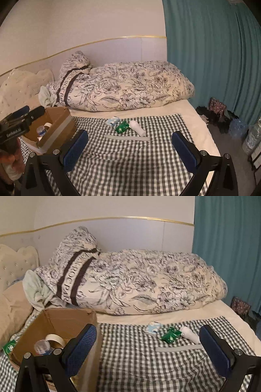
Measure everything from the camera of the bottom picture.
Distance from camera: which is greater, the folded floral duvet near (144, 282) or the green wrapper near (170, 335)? It's the folded floral duvet.
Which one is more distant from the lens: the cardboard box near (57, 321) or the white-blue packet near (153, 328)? The white-blue packet is the more distant one.
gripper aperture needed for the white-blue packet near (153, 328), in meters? Around 0.05 m, I'd say.
